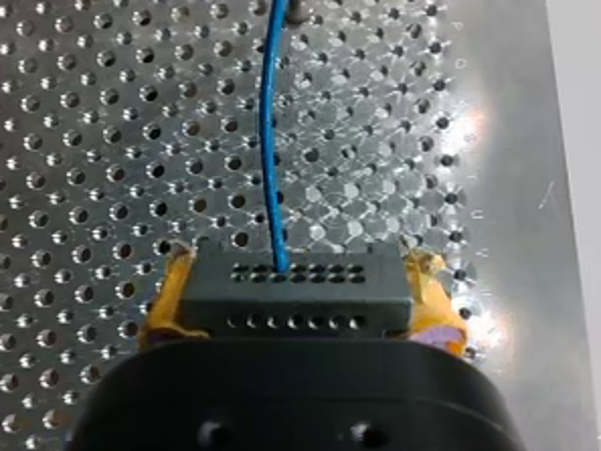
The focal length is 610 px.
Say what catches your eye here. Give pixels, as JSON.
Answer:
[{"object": "black connector", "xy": [290, 278]}, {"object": "blue cable", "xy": [270, 140]}]

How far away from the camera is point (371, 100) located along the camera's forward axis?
330 millimetres

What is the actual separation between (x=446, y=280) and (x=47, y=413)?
220mm

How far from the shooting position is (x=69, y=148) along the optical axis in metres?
0.328

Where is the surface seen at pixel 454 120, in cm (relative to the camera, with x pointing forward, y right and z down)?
(33.3, 8.3, -5.7)

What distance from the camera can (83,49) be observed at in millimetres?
338

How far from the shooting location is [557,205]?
0.332 meters

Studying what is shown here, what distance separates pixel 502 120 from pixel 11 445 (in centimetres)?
31.2

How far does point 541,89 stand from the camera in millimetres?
339

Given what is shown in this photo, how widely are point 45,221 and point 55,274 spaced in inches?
1.16

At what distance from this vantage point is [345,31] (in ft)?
1.089

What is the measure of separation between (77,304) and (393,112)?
19.5 centimetres

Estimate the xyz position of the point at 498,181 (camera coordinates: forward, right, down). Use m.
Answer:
(0.332, 0.107, -0.024)

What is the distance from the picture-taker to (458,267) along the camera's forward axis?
0.327m

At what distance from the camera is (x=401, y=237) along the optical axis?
0.327 meters
